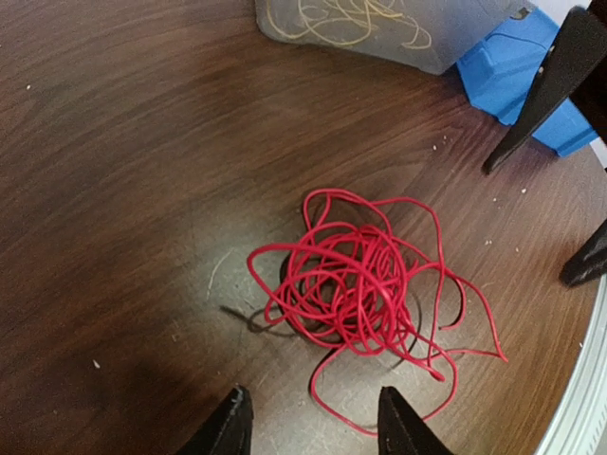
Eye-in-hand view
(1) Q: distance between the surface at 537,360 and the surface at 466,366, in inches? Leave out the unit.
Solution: 4
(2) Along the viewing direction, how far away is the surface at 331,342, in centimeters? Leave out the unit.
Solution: 17
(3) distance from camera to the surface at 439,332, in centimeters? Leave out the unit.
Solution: 20
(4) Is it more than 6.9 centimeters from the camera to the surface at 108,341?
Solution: yes
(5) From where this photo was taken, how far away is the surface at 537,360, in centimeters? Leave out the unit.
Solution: 22
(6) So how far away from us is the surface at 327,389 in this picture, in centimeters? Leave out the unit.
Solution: 16
